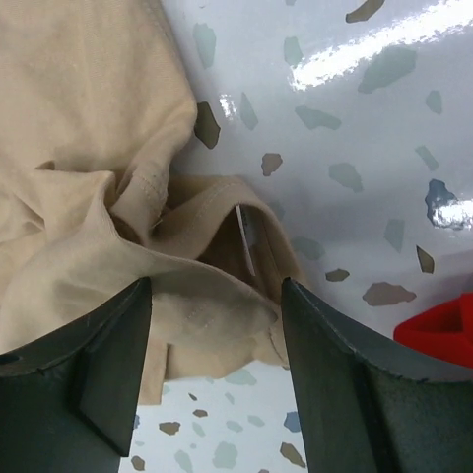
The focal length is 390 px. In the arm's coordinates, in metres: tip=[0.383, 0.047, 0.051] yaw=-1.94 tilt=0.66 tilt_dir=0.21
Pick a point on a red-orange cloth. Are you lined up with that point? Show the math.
Red-orange cloth: pixel (472, 325)
Going straight down, the gripper lands at: (215, 289)
Error right in the picture ≈ 0.088 m
Error up in the picture ≈ -0.003 m
Picture right, in the arm's axes = (cos(yaw), sin(yaw)) = (cos(-1.94), sin(-1.94)) = (-0.361, -0.933)
Picture up, in the arm's axes = (-sin(yaw), cos(yaw)) = (0.933, -0.361)
Move = error right × picture right + error up × picture up = 0.088 × (-0.361, -0.933) + (-0.003) × (0.933, -0.361) = (-0.035, -0.081) m
Target = tip + move = (0.383, 0.047) + (-0.035, -0.081) = (0.348, -0.034) m
Distance to move = √((-0.035)² + (-0.081)²) = 0.088 m
Lined up (within 0.02 m)? 0.088 ≥ 0.02, so no
